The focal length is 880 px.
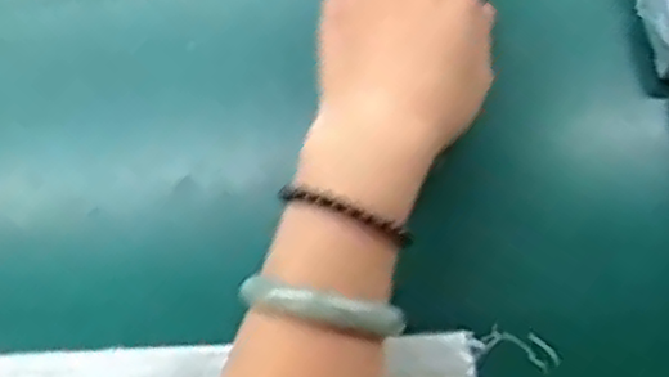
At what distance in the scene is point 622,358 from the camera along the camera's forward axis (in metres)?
0.393

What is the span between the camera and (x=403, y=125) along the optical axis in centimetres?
35.3

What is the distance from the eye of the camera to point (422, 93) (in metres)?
0.359

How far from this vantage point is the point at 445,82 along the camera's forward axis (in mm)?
363

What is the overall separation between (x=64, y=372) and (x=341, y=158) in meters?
0.157

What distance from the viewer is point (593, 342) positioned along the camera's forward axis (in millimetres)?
398

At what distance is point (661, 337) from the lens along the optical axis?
0.389m

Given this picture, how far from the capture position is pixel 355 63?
36.3 cm

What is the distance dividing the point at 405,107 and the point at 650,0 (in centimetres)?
15.2

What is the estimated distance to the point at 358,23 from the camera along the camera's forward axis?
38.0cm

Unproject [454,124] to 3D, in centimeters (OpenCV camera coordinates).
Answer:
(5.0, -2.7, 36.3)

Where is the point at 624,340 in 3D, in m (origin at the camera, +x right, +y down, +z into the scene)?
(0.134, 0.070, 0.395)

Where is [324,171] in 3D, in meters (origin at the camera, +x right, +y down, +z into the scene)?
(-0.003, -0.006, 0.341)

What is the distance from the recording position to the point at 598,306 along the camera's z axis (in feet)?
1.335
